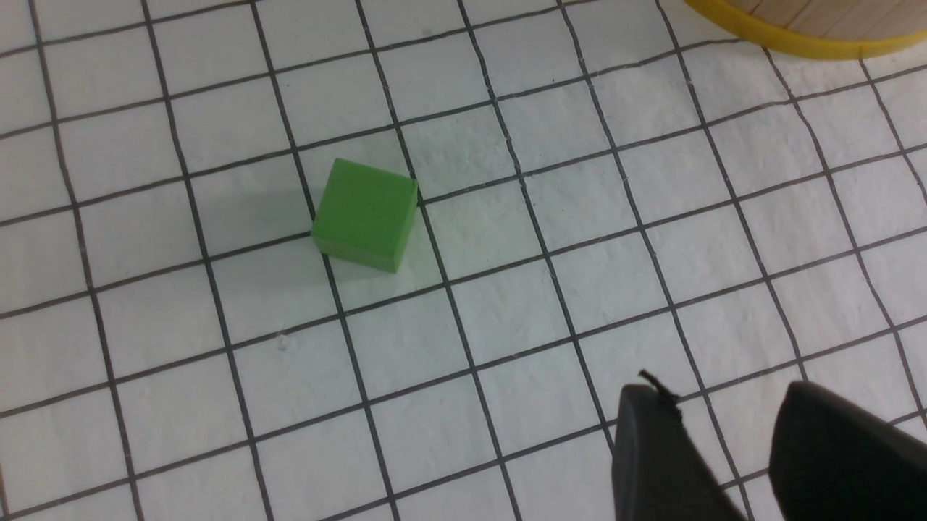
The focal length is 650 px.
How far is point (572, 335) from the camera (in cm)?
29.6
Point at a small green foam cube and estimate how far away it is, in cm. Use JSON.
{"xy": [365, 214], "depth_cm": 26.2}
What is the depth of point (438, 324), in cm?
29.1
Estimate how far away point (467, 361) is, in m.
0.289
